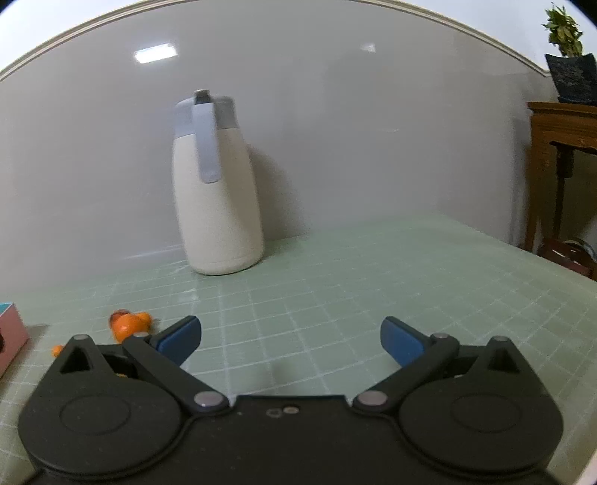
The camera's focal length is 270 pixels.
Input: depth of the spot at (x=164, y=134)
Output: The camera is 438 millimetres from the spot at (x=164, y=134).
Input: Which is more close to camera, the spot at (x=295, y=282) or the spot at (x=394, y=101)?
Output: The spot at (x=295, y=282) is the nearer one.
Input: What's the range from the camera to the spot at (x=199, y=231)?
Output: Depth: 383 millimetres.
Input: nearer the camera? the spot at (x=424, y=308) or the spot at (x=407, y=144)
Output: The spot at (x=424, y=308), by the look of it.
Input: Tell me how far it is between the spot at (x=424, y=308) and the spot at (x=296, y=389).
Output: Roughly 164 millimetres in a straight line.
